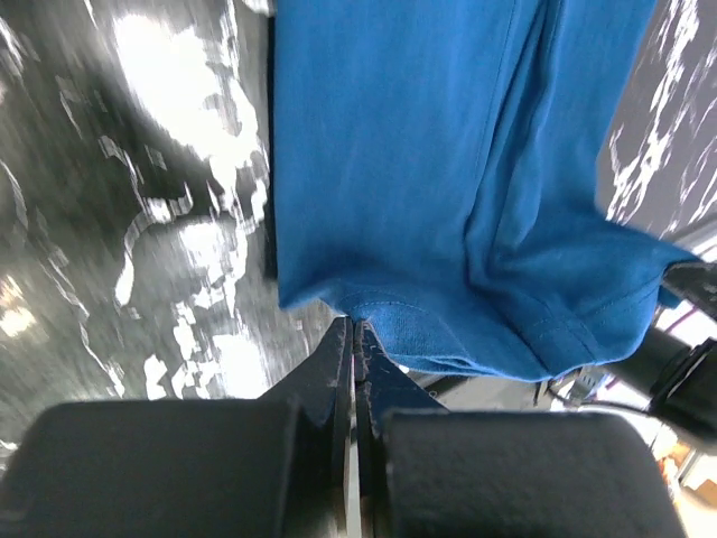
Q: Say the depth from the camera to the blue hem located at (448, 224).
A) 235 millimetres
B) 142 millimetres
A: A
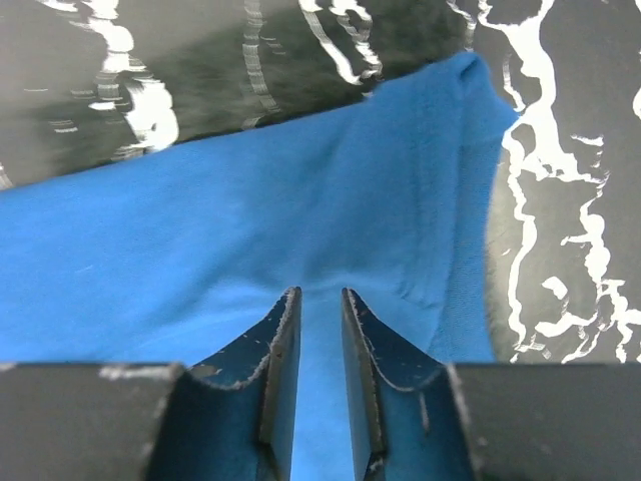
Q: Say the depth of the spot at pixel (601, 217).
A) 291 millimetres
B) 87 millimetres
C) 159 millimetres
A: C
